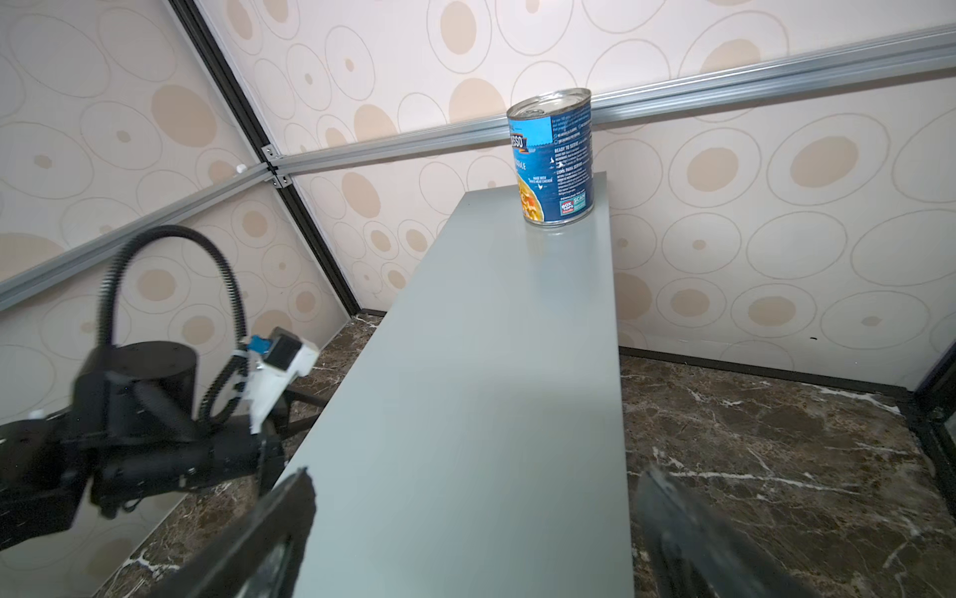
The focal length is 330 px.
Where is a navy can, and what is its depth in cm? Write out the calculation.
Location: (549, 121)
Edge pixels: (516, 164), (591, 153)
Size in pixels = √((591 − 516)² + (164 − 153)²) = 76 px
True size ≈ 7.7 cm
Distance = focal length × true size / size in pixels = 330 × 7.7 / 76 = 33.4 cm
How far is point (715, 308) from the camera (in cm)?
57.1
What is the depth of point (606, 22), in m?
0.41
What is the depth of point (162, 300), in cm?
65.2
